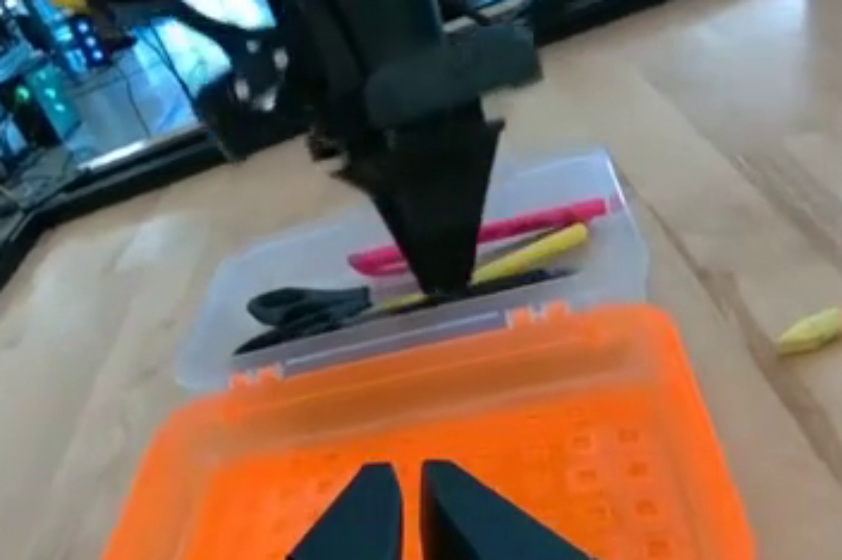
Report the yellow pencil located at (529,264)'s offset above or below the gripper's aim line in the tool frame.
4cm down.
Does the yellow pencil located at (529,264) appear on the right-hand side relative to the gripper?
yes
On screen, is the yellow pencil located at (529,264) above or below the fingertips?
Above.
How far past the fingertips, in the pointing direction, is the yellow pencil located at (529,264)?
Approx. 29cm.
